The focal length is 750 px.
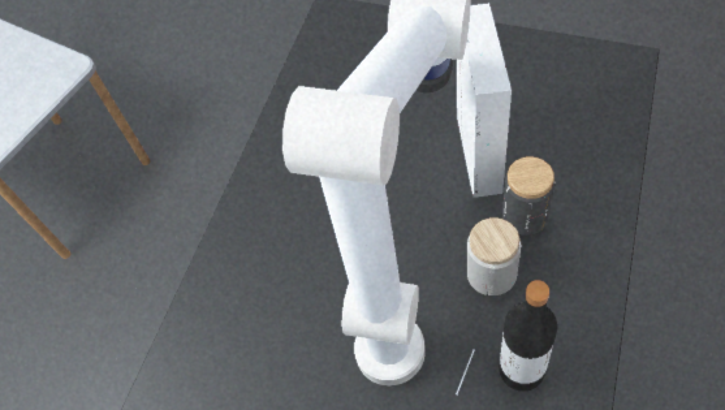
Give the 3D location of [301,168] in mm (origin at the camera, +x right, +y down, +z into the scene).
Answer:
(-59, -36, 741)

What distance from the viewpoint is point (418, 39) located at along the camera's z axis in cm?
87.7

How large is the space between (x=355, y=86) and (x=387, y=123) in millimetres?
72

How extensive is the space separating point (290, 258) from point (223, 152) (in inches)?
46.89

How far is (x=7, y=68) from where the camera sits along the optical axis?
2.139 m

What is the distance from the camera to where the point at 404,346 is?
1.180 m

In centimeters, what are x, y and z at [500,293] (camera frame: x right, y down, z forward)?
(23.8, 15.3, 127.7)

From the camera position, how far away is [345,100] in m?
0.720

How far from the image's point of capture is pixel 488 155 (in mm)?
1286

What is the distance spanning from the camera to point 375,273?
3.079 feet

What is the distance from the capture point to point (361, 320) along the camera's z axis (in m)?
1.071

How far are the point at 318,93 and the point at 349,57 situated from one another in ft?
2.979

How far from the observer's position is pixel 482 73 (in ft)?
3.828

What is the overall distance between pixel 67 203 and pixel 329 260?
54.87 inches

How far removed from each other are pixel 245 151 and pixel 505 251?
594mm

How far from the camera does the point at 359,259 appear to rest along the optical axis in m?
0.905

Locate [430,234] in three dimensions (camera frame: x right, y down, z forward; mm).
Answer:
(124, 55, 1367)
